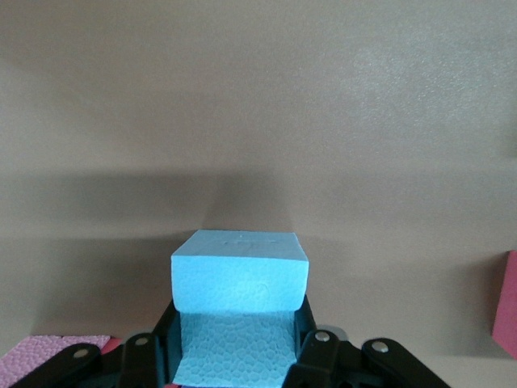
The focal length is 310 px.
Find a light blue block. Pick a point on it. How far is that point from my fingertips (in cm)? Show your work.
Where the fingertips would meet: pixel (239, 309), depth ≈ 16.4 cm
Light blue block: pixel (227, 271), depth ≈ 13.1 cm
Forward = object depth − fingertip depth = 13.1 − 16.4 = -3.3 cm
Right of the fingertips ≈ -0.3 cm
Down from the fingertips ≈ -2.8 cm
Distance = √(forward² + right² + down²) = √((-3.3)² + (-0.3)² + (-2.8)²) = 4.3 cm
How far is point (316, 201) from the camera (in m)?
0.186
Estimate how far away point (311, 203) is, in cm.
18.7
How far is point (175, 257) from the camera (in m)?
0.132
